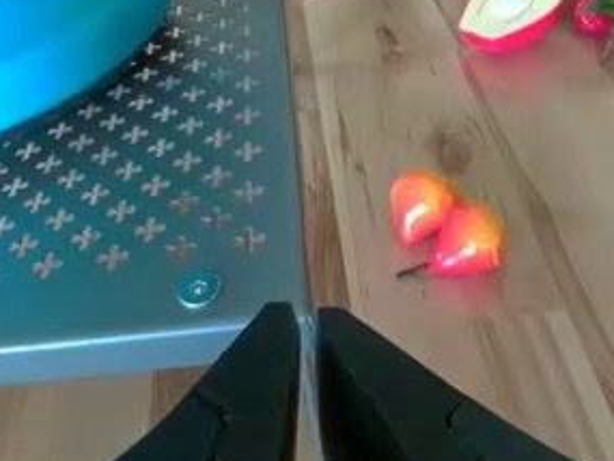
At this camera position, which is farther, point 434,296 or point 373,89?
point 373,89

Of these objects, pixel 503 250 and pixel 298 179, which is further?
pixel 503 250

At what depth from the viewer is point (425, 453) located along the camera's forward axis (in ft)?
0.212

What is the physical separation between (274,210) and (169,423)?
9.6cm

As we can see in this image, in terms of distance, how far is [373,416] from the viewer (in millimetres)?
74

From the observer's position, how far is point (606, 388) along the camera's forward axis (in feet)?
0.898

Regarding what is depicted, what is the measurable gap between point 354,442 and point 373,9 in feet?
1.518

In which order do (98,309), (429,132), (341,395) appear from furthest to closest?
1. (429,132)
2. (98,309)
3. (341,395)

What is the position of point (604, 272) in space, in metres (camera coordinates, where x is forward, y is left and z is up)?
(0.313, -0.127, -0.018)

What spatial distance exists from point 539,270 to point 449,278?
39 millimetres

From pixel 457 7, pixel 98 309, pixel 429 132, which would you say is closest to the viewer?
pixel 98 309

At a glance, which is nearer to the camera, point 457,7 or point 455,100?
point 455,100

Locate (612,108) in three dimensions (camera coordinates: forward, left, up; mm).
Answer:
(393, -164, 66)

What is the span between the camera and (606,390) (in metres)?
0.273

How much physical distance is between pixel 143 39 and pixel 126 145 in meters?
0.038

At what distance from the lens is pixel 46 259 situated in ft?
0.519

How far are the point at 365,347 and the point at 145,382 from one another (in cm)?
22.7

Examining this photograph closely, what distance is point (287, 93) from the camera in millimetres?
193

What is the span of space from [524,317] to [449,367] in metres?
0.040

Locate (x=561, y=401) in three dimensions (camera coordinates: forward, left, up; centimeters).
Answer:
(27.2, -9.5, -6.4)

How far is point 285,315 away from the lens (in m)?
0.101

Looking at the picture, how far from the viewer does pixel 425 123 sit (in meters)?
0.403

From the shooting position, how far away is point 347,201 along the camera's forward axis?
36.4 centimetres
